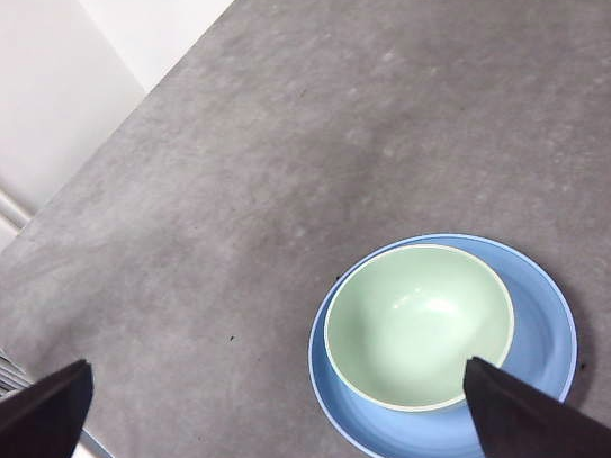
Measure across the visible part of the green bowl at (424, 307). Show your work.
True span: about 13.3 cm
Edge pixels: (354, 390), (483, 262)
Apparent span = sqrt((483 - 354)^2 + (390 - 262)^2) = 182 px
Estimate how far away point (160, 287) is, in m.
0.59
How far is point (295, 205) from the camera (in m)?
0.58
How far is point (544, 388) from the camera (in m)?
0.36
